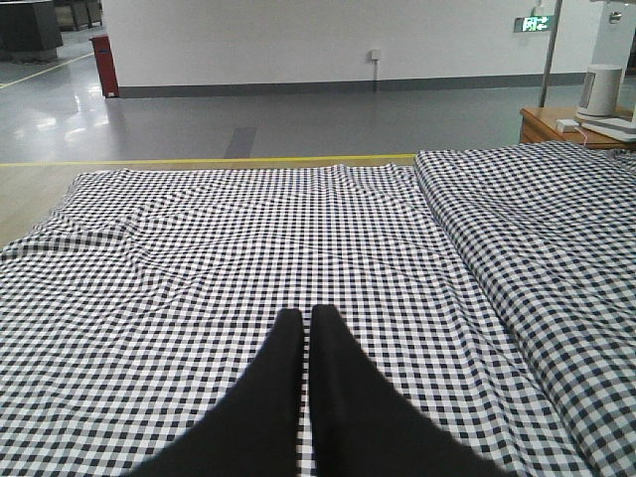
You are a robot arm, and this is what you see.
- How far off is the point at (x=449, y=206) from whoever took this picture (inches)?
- 43.7in
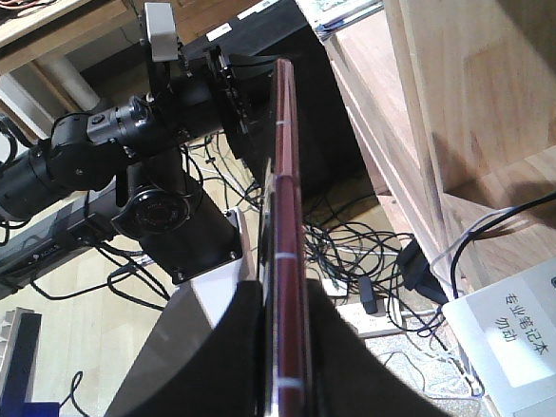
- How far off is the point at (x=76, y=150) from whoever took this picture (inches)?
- 15.6in
